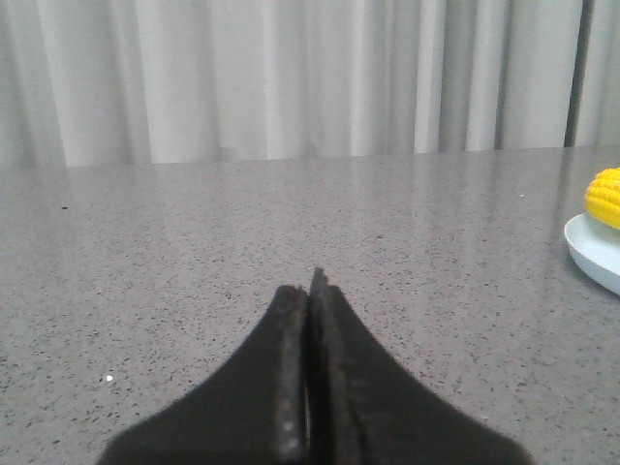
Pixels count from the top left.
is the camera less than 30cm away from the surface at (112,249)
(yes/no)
no
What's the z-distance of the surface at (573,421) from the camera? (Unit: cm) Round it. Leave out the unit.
22
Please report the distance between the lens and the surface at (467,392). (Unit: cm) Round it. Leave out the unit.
24
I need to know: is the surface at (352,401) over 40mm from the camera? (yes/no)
yes
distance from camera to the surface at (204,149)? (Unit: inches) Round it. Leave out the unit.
29
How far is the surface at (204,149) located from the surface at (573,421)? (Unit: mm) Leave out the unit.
630
